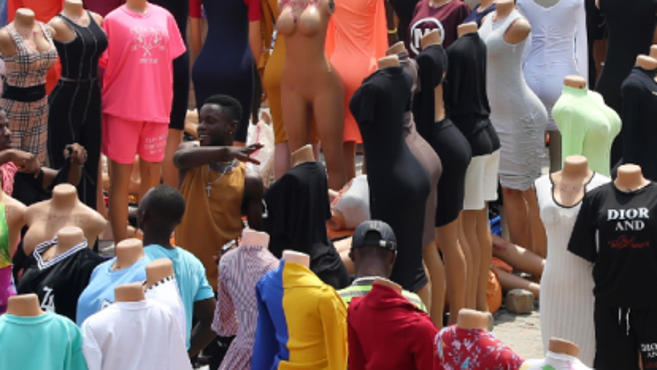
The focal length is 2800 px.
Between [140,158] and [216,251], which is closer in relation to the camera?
[216,251]

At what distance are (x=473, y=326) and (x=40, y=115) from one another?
650 cm

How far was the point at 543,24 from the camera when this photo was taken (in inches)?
679

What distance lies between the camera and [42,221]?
1179 centimetres

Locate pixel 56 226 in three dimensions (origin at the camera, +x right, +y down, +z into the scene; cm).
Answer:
(-113, 17, 1171)

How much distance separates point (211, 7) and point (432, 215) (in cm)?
371

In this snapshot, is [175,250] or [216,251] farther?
[216,251]

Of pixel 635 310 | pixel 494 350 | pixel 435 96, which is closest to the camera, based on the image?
pixel 494 350

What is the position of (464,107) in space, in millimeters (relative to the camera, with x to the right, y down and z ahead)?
(724, -415, 14951)

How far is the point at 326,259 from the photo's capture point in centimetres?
1201

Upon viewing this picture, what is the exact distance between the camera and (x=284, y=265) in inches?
406

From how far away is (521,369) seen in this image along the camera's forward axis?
9542 mm

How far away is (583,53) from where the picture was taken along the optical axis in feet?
57.4

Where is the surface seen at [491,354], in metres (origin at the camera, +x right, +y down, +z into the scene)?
(0.56, 0.59, 9.65)

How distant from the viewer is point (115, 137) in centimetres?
1677

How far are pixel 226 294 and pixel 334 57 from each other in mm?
5928

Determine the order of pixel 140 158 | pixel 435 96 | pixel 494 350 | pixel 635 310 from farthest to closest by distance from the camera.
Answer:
1. pixel 140 158
2. pixel 435 96
3. pixel 635 310
4. pixel 494 350

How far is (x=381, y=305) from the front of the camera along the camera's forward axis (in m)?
9.87

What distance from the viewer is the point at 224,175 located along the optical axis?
13429 mm

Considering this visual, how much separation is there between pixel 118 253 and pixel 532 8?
732 cm

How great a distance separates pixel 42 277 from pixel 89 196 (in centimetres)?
558

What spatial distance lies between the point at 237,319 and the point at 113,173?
5.68 meters

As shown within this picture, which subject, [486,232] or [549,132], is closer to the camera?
[486,232]
